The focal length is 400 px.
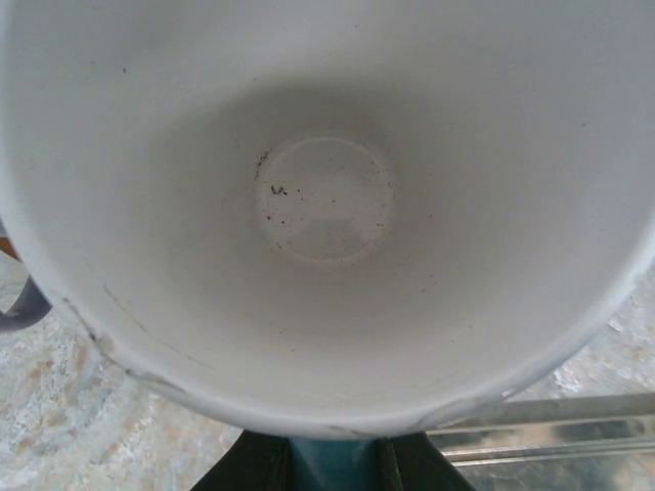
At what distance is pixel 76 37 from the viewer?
0.068m

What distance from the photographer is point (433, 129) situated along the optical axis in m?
0.112

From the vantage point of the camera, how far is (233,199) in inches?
4.83

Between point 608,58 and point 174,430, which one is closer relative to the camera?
point 608,58

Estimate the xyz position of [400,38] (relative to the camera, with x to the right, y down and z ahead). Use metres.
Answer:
(0.019, -0.053, 0.101)

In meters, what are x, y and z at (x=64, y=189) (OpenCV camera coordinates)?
(-0.040, -0.009, 0.061)

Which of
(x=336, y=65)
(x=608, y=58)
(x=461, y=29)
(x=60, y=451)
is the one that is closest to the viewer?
(x=608, y=58)

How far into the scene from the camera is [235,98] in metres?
0.112

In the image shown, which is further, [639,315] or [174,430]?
[639,315]

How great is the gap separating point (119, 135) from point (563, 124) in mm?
84

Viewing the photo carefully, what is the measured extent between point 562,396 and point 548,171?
0.181 m

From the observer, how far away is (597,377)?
20.9 cm

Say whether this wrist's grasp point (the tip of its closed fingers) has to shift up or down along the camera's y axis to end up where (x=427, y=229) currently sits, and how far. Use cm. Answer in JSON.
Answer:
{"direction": "up", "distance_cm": 3.8}

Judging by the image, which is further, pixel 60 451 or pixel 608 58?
pixel 60 451

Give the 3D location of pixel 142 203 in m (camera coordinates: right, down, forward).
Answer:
(-0.037, -0.009, 0.080)

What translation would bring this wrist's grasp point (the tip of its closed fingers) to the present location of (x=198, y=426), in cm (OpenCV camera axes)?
(-6.3, 5.3, 9.7)

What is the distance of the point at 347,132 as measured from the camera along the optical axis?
0.145 metres

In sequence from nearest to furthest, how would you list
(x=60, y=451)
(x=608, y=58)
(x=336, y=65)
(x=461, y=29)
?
(x=608, y=58) < (x=461, y=29) < (x=336, y=65) < (x=60, y=451)

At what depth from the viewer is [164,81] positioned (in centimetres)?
9.0

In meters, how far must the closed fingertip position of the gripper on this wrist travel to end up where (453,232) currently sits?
0.047

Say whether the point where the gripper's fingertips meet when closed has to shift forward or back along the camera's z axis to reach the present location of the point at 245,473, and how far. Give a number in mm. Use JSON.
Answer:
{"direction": "back", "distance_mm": 41}

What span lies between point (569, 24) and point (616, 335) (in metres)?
0.203

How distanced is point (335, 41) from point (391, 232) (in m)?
0.063

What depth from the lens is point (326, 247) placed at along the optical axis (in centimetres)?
14.6

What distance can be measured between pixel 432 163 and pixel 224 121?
6.1cm

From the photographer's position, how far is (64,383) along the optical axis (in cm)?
19.1
